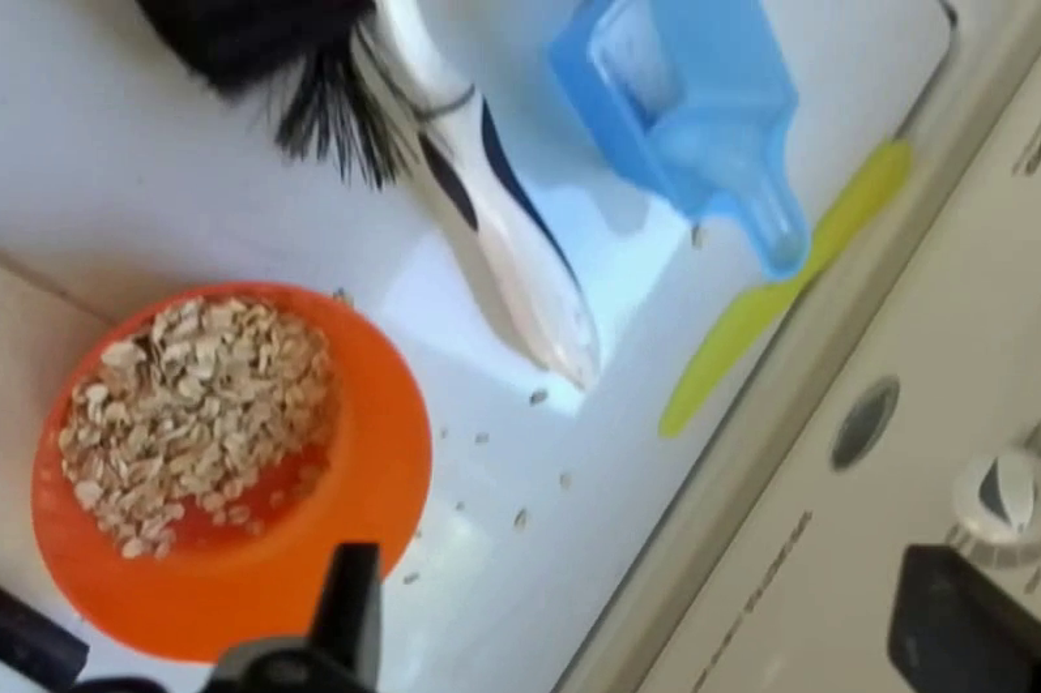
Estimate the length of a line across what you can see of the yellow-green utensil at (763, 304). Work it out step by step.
Physical size ≈ 17.5 cm
Opposite edges: (661, 416), (909, 145)
Size in the image = √((909 − 661)² + (416 − 145)²) = 367 px
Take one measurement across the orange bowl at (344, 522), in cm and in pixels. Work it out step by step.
Physical size ≈ 12.7 cm
Opposite edges: (58, 585), (395, 350)
Size in the image = √((395 − 58)² + (585 − 350)²) = 411 px
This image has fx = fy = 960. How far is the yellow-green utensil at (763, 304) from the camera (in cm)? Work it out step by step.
Distance = focal length × physical size ÷ size in the image = 960 × 17.5 ÷ 367 = 45.8 cm
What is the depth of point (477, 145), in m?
0.316
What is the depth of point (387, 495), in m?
0.337
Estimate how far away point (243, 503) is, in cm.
34.4
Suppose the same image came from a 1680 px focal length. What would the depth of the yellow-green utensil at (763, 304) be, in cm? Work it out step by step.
Distance = focal length × physical size ÷ size in the image = 1680 × 17.5 ÷ 367 = 80.1 cm
